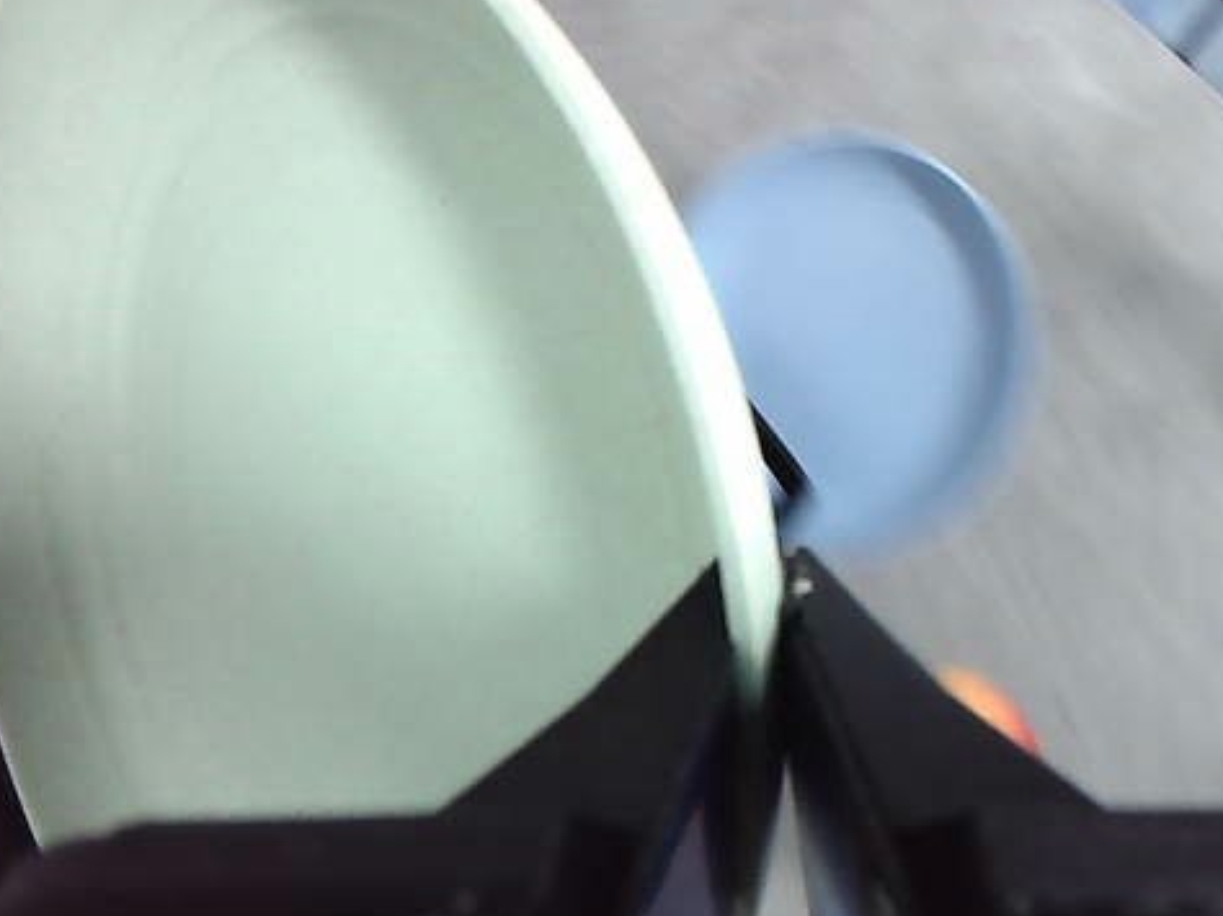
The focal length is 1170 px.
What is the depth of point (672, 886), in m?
0.084
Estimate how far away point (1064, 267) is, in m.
0.770
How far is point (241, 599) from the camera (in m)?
0.204
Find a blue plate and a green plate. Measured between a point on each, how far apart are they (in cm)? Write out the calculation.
Blue plate: pixel (863, 274), depth ≈ 55.5 cm
Green plate: pixel (347, 427), depth ≈ 18.6 cm
Difference in the image plane ≈ 12.3 cm
Depth difference = 55.5 - 18.6 = 36.9 cm
Total distance = sqrt(difference in the image plane^2 + depth difference^2) = sqrt(12.3^2 + 36.9^2) = 38.9 cm
